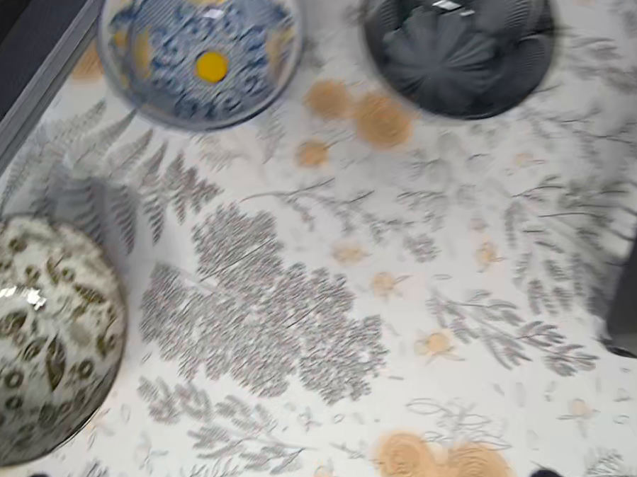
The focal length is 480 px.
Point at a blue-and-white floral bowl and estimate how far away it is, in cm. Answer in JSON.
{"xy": [200, 24], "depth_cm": 32.7}
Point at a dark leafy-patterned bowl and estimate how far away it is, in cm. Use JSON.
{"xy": [10, 328], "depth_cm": 28.5}
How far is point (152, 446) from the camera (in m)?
0.281
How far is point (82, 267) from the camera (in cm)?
28.1
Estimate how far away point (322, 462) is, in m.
0.279
